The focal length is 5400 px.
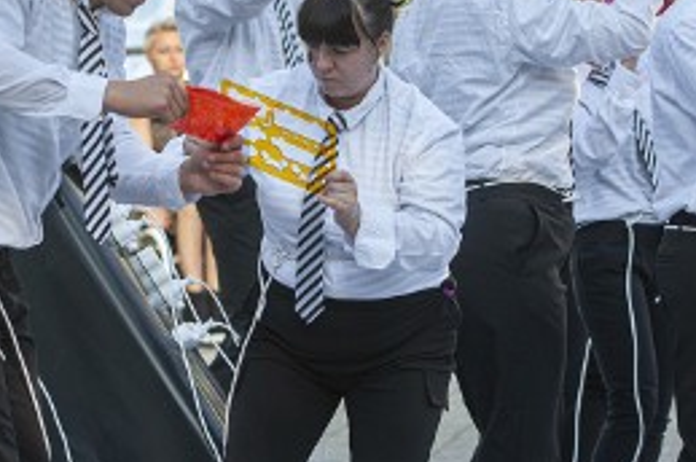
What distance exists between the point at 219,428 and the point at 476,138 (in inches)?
43.1

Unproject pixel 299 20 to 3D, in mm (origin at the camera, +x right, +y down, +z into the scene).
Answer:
(-118, -512, 13122)

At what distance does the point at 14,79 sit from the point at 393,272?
1.86 meters

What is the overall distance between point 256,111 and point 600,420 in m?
5.30

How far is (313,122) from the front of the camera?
12446 mm

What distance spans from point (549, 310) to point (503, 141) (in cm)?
46

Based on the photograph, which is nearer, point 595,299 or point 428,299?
point 428,299

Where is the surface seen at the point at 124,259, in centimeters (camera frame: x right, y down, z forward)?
(-61, 8, 1472)

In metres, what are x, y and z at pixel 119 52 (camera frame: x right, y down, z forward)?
(-0.52, -0.41, 12.31)

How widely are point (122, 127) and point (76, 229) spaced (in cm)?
173

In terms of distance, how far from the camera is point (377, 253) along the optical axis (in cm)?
1248

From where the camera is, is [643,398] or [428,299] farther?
[643,398]

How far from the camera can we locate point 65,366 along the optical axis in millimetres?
14318

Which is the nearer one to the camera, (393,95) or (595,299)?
(393,95)

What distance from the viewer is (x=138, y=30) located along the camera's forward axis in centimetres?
3218

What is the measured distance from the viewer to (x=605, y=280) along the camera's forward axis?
1595 centimetres

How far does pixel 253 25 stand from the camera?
17.4m

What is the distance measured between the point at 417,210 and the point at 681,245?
1.04 m

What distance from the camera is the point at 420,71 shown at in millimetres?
14463

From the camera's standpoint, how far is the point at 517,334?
46.0 ft

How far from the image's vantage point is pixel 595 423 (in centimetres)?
1709
